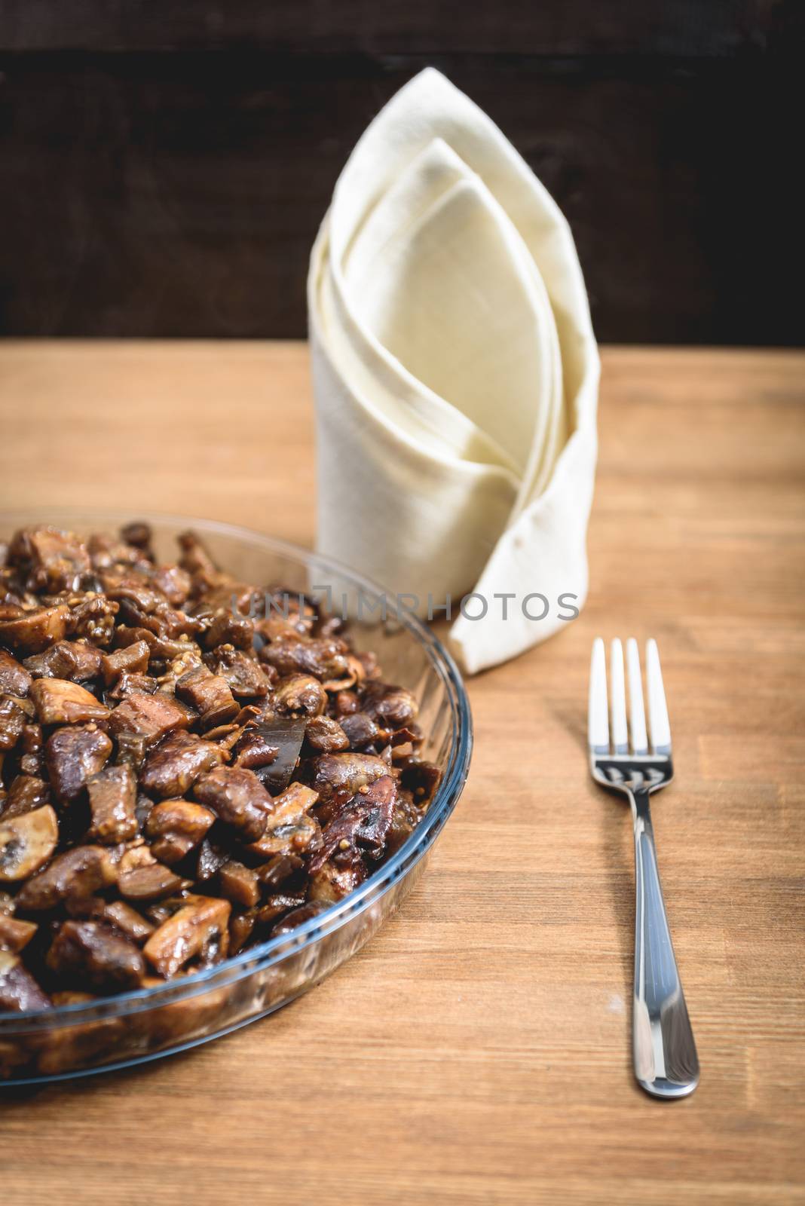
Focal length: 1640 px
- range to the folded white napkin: 585 millimetres.
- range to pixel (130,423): 763 millimetres.
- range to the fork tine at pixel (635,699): 522 millimetres.
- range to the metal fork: 438 millimetres.
